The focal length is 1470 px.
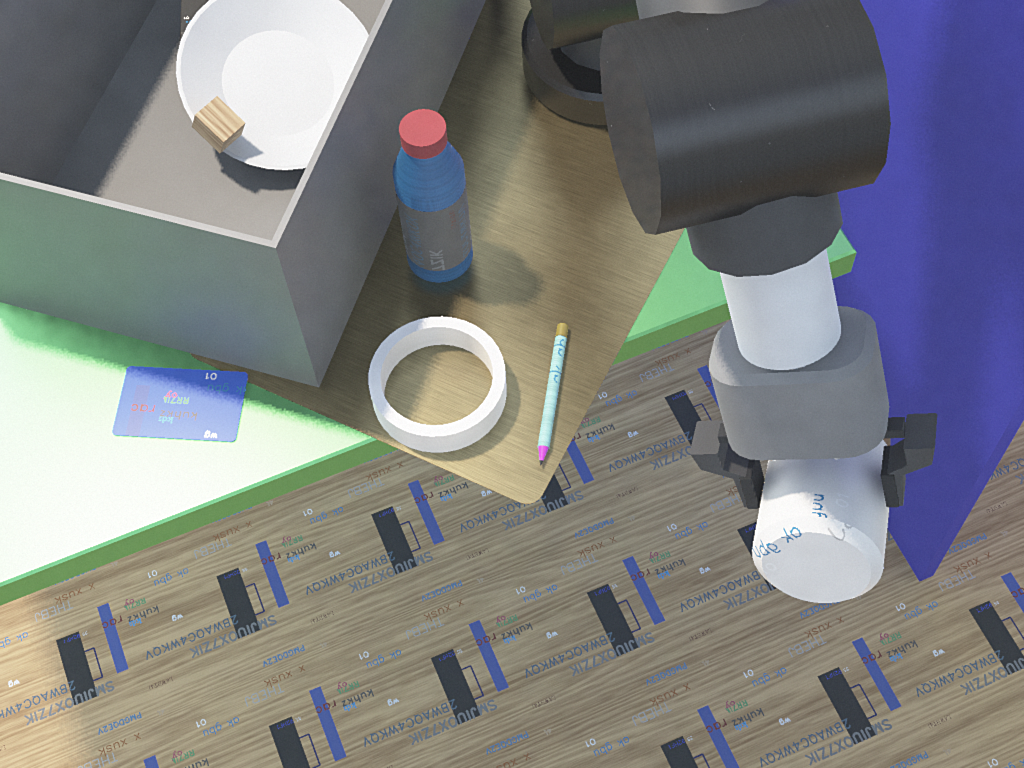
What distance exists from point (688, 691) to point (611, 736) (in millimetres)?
111

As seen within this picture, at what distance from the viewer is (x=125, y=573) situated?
1.910 meters

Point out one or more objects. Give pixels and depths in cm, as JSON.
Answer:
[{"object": "block", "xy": [218, 124], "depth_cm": 105.1}, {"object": "card", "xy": [180, 404], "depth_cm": 100.9}]

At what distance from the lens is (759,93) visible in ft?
2.054

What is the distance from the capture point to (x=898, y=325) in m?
1.645

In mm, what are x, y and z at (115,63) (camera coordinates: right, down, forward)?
(-310, -251, 1149)

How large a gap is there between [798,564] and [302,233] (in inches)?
14.07

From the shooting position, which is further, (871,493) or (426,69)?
(426,69)

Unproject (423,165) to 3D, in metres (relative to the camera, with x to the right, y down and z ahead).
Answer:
(-0.057, -0.141, 0.946)

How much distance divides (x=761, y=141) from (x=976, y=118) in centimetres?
77.7

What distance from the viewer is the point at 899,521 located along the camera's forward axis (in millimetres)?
1855

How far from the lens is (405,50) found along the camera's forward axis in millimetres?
1009

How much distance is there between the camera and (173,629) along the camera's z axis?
187.1 centimetres

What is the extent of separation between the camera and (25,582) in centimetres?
96.1

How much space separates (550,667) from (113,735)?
1.786 feet

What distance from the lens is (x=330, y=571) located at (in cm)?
190.1

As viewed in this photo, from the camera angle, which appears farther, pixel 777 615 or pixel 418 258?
pixel 777 615

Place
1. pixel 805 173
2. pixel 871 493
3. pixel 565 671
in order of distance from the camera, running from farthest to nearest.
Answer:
pixel 565 671 > pixel 871 493 > pixel 805 173
